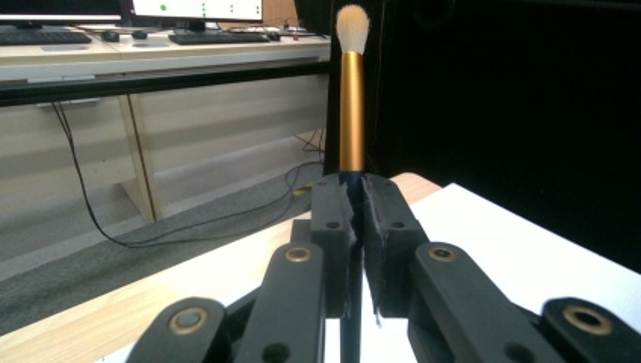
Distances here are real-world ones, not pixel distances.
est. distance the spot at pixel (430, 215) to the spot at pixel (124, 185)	1.467 m
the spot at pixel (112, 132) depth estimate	1.200 m
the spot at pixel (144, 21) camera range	1.434 m
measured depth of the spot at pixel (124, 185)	1.519 m
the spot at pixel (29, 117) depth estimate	1.017 m
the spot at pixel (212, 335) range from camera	0.052 m
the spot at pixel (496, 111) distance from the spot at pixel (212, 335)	1.190 m
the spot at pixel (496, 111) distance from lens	1.057 m
